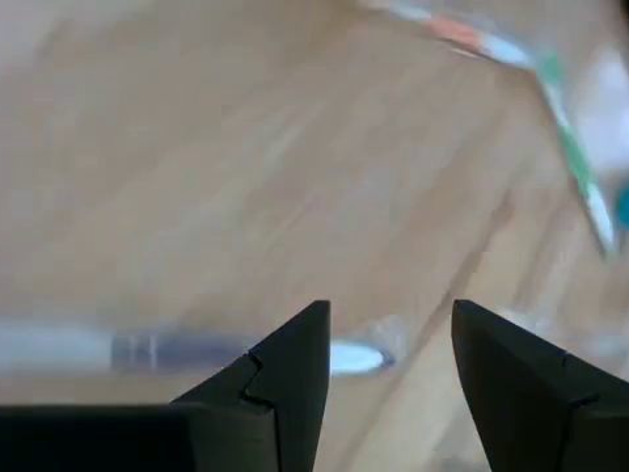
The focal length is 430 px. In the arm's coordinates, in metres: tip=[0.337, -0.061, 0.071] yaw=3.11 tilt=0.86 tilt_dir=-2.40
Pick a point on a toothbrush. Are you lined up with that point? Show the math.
Toothbrush: at (125, 353)
Going straight down, the gripper lands at: (256, 320)
Gap right in the picture ≈ -0.045 m
Gap up in the picture ≈ -0.011 m
Picture right, in the arm's axes = (cos(yaw), sin(yaw)) = (cos(3.11), sin(3.11)) = (-1.000, 0.032)
Picture up, in the arm's axes = (-sin(yaw), cos(yaw)) = (-0.032, -1.000)
Move = gap right × picture right + gap up × picture up = -0.045 × (-1.000, 0.032) + (-0.011) × (-0.032, -1.000) = (0.045, 0.010) m
Target = tip + move = (0.337, -0.061) + (0.045, 0.010) = (0.382, -0.051) m
Distance to move = √(0.045² + 0.010²) = 0.046 m
Lined up (within 0.02 m)? 0.046 ≥ 0.02, so no
